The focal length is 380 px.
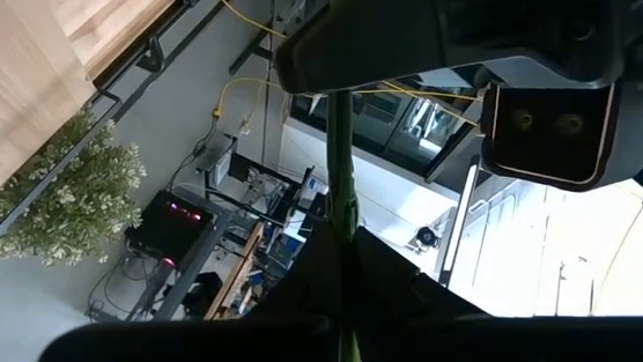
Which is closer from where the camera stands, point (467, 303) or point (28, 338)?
point (467, 303)

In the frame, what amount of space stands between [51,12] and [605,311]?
3.280 meters

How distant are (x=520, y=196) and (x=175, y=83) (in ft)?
11.718

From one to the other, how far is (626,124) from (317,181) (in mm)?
3848

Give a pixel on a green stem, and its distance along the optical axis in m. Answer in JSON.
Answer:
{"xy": [340, 191], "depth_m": 0.095}

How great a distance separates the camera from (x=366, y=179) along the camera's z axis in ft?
17.799

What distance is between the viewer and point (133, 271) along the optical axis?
9.626 feet

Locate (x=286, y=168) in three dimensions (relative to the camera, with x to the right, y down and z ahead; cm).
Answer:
(-48.1, -17.3, 507.2)

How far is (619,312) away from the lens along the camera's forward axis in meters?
2.482

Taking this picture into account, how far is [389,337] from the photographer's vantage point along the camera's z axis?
0.065m

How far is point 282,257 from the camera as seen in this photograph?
3523mm

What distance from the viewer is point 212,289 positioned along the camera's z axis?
3.352m

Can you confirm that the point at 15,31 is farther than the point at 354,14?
Yes

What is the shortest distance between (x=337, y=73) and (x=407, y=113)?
519.1cm

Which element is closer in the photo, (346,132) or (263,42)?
(346,132)

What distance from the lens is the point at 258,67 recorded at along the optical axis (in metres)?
3.865

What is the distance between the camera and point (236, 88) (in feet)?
11.724

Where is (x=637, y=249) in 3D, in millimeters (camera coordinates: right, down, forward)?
(2156, 466, 2590)
